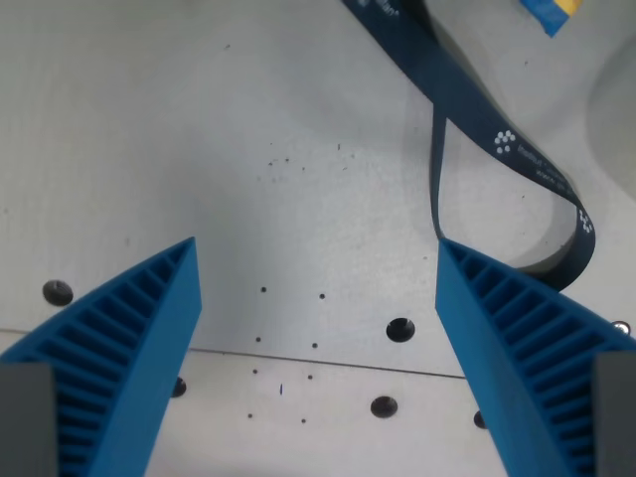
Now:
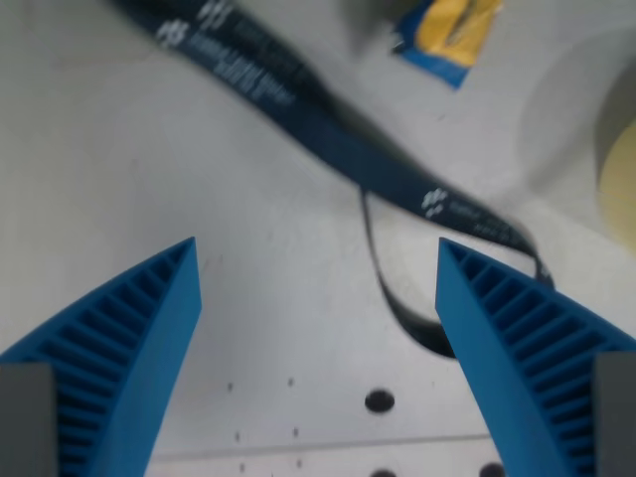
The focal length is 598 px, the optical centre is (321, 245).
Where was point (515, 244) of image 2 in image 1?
[569, 196]
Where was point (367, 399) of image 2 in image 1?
[388, 327]
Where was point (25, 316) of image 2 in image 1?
[80, 182]
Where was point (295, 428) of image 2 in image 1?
[315, 342]
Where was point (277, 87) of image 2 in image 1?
out of view
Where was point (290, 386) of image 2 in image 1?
[320, 300]
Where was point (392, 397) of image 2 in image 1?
[412, 329]
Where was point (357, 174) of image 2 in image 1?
[442, 98]
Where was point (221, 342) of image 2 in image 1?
[265, 244]
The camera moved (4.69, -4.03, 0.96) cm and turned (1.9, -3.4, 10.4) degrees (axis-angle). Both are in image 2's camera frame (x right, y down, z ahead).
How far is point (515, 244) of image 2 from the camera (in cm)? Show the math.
Match in image 1: (569, 196)
Lens distortion: small
With the camera's turn undone = (569, 196) rotated by (-1.9, 3.4, -10.4) degrees = (599, 167)
Disparity in x = 599 - 515 = 84 px
Pixels from centre = 599 - 321 = 278 px
Depth = (focal length * move right - pixels from centre * move ahead) / disparity = (598 * 4.69 - 278 * 0.96) / 84 = (2804.62 - 266.88) / 84 = 2537.74 / 84 = 30.2 cm
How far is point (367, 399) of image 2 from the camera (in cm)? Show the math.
Match in image 1: (388, 327)
Lens distortion: small
With the camera's turn undone = (388, 327) rotated by (-1.9, 3.4, -10.4) degrees = (440, 331)
Disparity in x = 440 - 367 = 73 px
Pixels from centre = 440 - 321 = 119 px
Depth = (focal length * move right - pixels from centre * move ahead) / disparity = (598 * 4.69 - 119 * 0.96) / 73 = (2804.62 - 114.24) / 73 = 2690.38 / 73 = 36.9 cm
